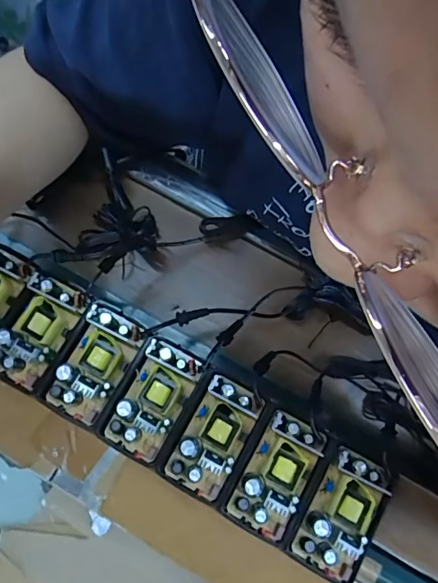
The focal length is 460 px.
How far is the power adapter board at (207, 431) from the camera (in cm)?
30.6
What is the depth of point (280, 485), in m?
0.29
